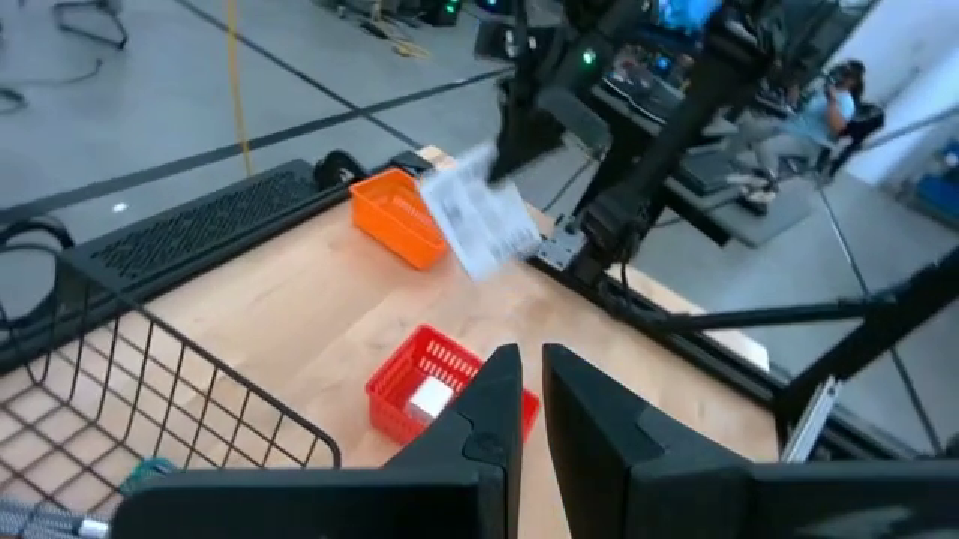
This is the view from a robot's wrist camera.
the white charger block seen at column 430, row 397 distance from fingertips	402 mm
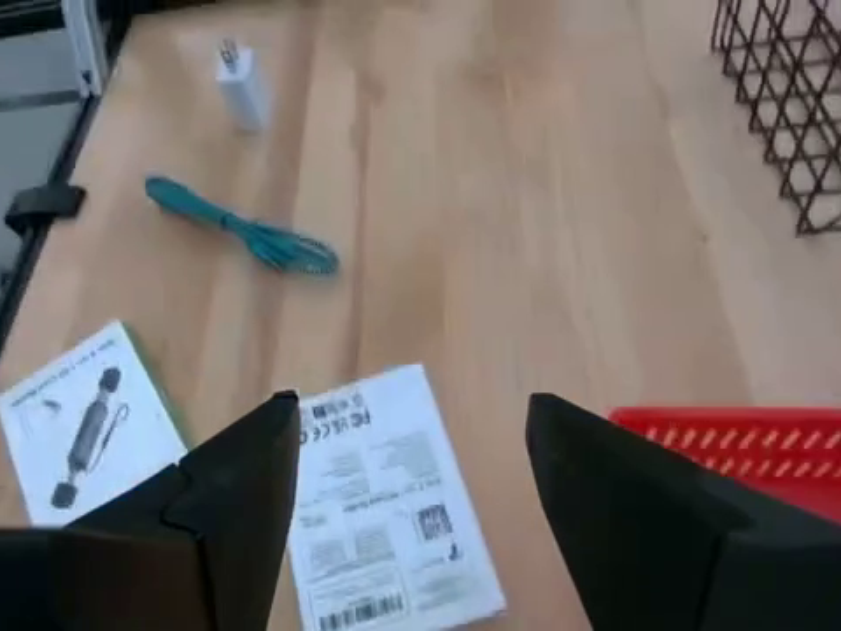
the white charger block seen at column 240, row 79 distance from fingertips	341 mm
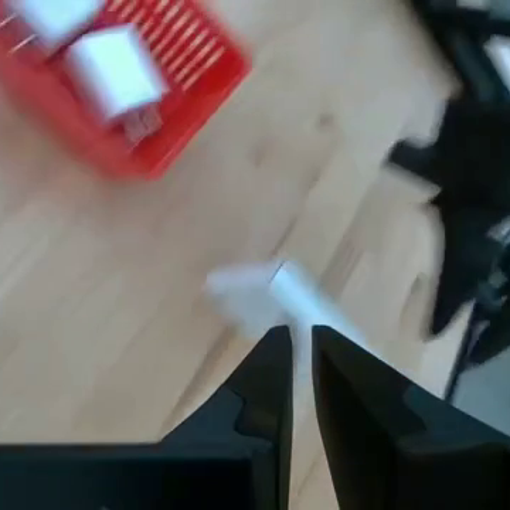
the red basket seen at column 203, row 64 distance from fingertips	230 mm
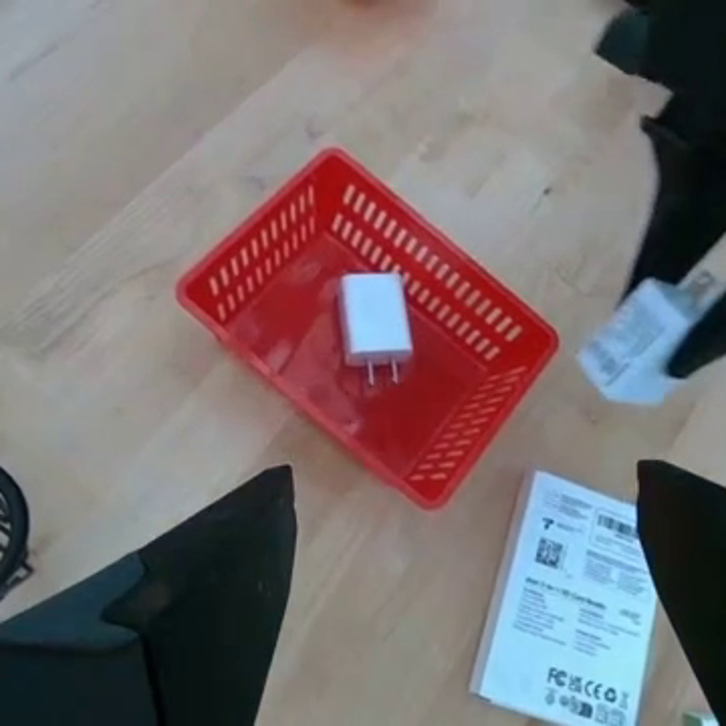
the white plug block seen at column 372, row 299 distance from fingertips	239 mm
